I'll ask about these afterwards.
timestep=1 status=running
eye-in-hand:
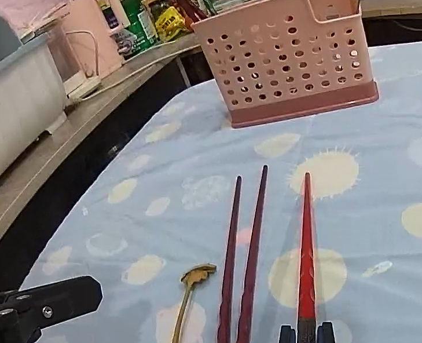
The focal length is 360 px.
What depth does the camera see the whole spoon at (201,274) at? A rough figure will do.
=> 0.27 metres
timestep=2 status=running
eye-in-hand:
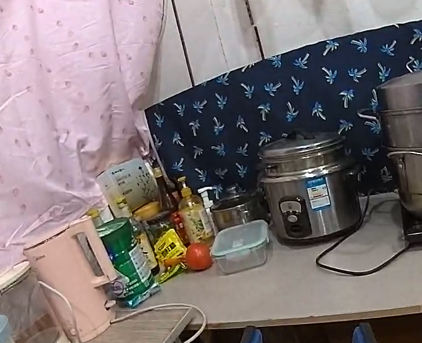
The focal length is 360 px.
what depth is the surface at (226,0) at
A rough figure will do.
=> 1.24 metres
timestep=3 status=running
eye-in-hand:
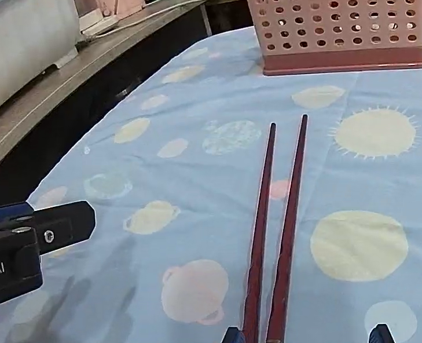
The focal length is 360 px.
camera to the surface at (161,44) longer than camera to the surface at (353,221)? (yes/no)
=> yes
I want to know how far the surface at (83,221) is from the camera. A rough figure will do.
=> 0.17 metres
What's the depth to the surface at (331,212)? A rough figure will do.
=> 0.20 metres
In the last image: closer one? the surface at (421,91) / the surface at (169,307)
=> the surface at (169,307)
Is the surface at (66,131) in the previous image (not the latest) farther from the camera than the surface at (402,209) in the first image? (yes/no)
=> yes
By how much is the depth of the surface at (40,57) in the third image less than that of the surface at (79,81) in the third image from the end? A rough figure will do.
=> 0.28 metres
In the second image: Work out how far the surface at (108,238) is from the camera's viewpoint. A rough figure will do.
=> 0.85 metres
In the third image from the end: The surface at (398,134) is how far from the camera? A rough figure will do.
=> 0.31 metres
